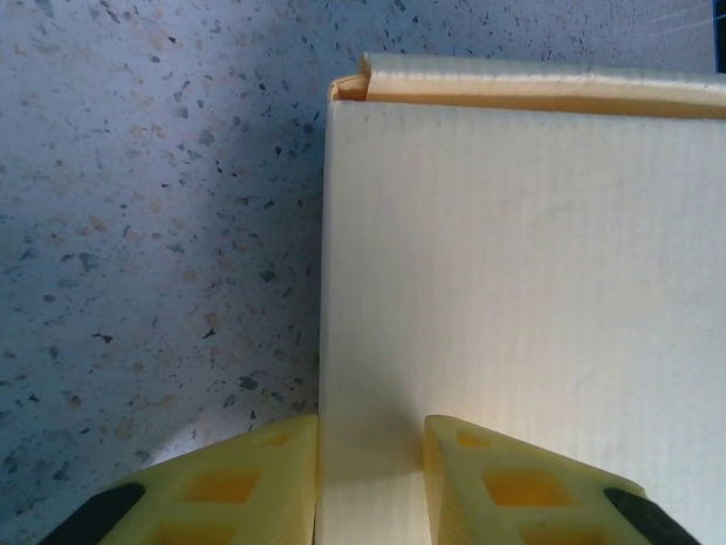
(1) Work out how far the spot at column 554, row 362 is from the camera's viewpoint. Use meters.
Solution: 0.098
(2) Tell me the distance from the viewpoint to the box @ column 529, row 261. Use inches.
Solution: 3.8
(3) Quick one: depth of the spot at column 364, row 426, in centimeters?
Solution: 9.4
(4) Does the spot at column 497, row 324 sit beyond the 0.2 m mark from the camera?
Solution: no
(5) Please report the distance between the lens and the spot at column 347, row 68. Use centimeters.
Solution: 13.0
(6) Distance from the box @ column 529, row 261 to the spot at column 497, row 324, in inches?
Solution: 0.6
